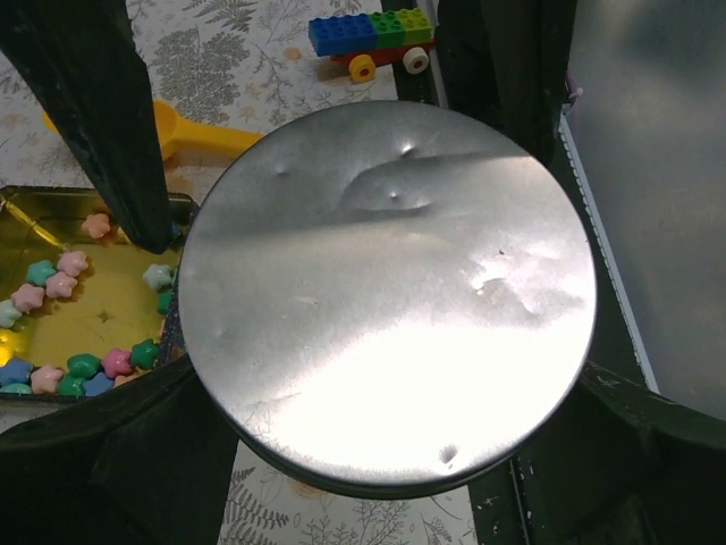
Camera distance of point (410,52)?

I'd estimate 53.3 centimetres.

How far from point (673,393) is point (500,509)?

I get 17.1 centimetres.

Please tell me the depth of point (673,393) as seen from the camera.

Point (673,393) sits about 37.9 centimetres away.

When you look at this picture and think about how far things are from the camera, which would you say is nearer, point (472,211) or point (242,59)?

point (472,211)

Measure how far point (472,211) and point (158,156) are from each other.

Straight line: 7.9 centimetres.

distance from camera to point (357,368)?

Depth: 8.8 centimetres.

